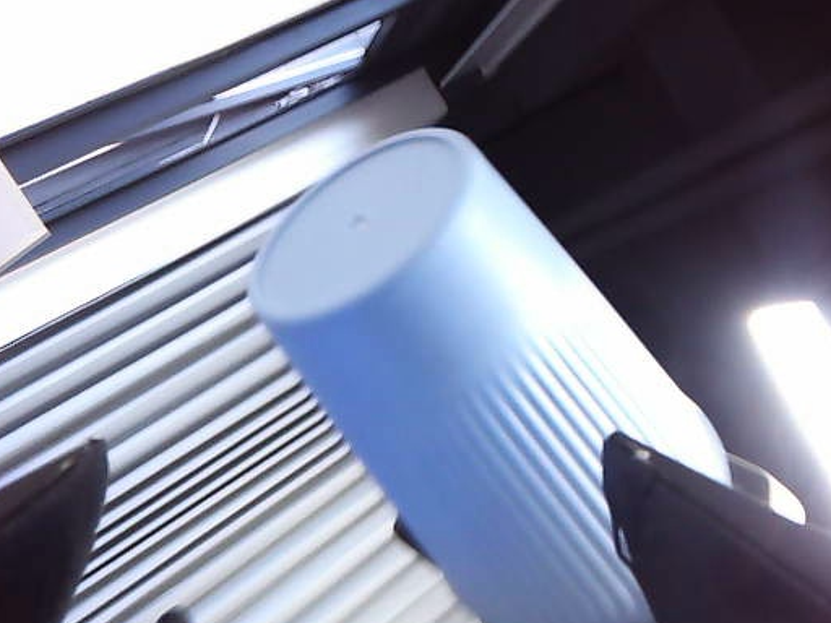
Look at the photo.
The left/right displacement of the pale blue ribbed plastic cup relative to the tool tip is 2.8 centimetres to the right.
